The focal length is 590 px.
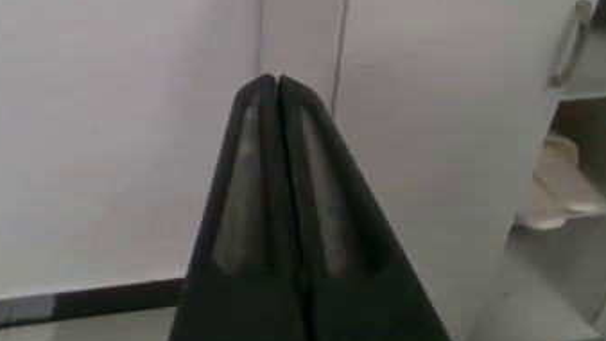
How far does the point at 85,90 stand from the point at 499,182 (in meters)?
0.547

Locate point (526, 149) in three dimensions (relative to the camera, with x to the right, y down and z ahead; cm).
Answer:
(24.4, -2.5, 68.4)

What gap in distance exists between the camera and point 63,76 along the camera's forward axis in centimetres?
76.0

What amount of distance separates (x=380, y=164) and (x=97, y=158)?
17.87 inches

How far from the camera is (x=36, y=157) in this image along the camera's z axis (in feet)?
2.730

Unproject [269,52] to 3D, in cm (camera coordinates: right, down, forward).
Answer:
(-4.5, -15.5, 76.2)

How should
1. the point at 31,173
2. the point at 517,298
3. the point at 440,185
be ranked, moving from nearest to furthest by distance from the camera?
the point at 440,185, the point at 31,173, the point at 517,298

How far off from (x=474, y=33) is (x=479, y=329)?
0.593 meters

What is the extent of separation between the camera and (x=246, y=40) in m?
0.806

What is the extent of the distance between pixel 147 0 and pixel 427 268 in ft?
1.627

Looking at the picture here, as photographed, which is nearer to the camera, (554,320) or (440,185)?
(440,185)

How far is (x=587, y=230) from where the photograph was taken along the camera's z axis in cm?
100.7

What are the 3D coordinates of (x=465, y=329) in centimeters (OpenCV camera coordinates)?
(22.8, 22.5, 89.5)

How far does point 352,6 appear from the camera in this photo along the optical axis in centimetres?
50.3

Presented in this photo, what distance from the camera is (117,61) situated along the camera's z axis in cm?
77.0

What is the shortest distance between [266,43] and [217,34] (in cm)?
6.9

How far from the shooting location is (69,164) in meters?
0.856

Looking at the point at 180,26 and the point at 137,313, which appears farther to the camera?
the point at 137,313

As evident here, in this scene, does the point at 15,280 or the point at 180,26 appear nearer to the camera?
the point at 180,26

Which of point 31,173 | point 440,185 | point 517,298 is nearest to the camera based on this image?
point 440,185

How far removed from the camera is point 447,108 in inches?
24.13

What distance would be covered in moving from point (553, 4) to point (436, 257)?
0.340 m

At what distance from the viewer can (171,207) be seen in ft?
3.185
